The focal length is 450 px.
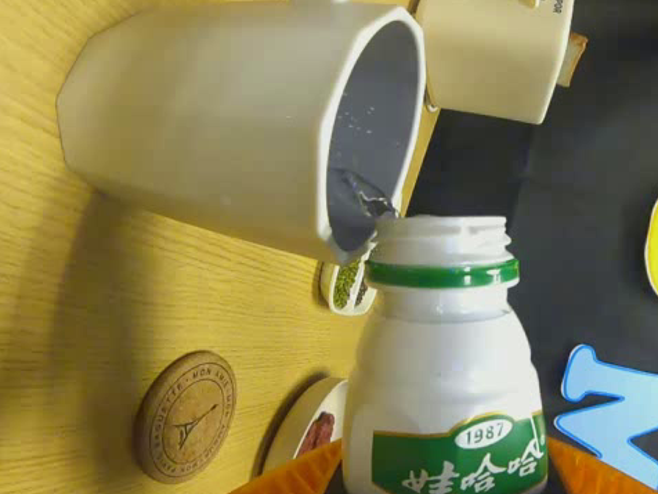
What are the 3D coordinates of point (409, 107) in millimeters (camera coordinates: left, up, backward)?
(-24, 52, -140)

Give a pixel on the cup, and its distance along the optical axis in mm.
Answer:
[248,118], 90 mm

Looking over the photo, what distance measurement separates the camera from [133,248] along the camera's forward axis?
16.8 centimetres

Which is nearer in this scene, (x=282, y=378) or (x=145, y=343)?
(x=145, y=343)

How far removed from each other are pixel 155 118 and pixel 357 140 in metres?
0.06

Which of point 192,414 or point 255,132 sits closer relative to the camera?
point 255,132

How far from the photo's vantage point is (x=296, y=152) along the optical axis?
0.286ft

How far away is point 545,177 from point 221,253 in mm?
602

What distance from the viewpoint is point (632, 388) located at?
1.933ft

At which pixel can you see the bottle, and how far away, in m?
[444, 415], 0.088 m

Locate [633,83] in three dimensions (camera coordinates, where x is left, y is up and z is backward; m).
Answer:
(-0.506, 0.344, -0.612)

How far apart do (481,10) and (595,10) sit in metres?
0.53

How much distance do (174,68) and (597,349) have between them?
735 millimetres

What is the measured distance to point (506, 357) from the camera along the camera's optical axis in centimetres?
9.4

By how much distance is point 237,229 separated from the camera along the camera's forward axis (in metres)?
0.11

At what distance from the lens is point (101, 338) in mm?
159

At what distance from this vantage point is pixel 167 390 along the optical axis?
0.20 metres

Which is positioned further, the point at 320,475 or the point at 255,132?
the point at 320,475

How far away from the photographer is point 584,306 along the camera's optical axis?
629 millimetres
